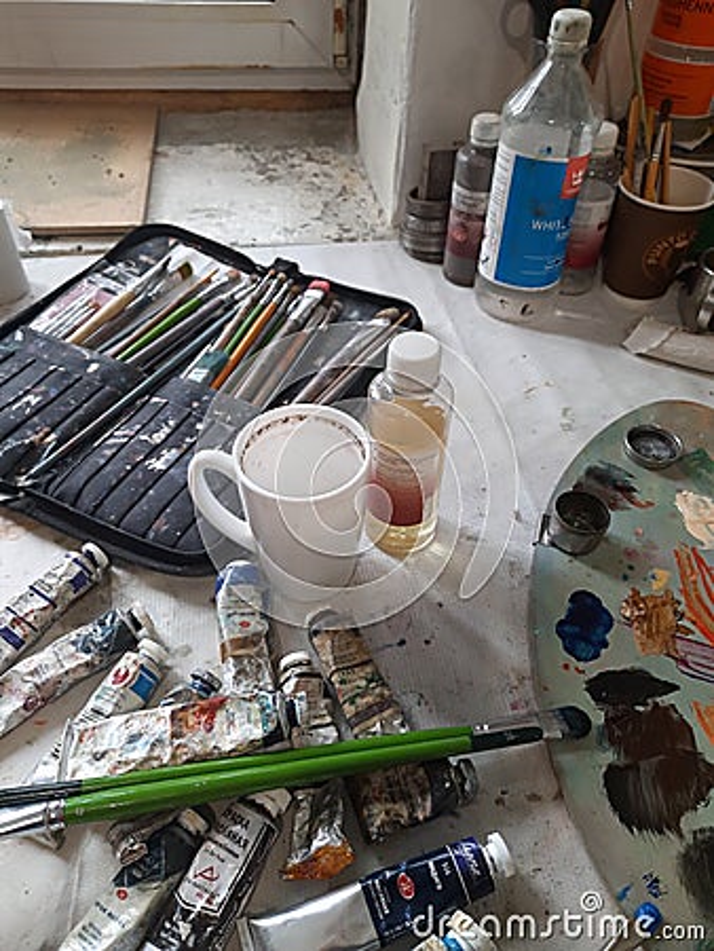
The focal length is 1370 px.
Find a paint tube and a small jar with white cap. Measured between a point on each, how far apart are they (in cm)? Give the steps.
Paint tube: pixel (180, 734), depth: about 71.3 cm
Small jar with white cap: pixel (408, 444), depth: about 80.2 cm
Gap across the image: about 19.6 cm
Depth gap = 80.2 - 71.3 = 8.9 cm
Total distance = sqrt(gap across the image^2 + depth gap^2) = sqrt(19.6^2 + 8.9^2) = 21.5 cm
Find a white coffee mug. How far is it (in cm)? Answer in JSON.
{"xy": [294, 495], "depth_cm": 77.0}
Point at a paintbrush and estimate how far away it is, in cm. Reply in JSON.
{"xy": [117, 408], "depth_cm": 89.7}
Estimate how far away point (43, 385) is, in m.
0.910
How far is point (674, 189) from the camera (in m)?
1.016
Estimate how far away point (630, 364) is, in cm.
98.4
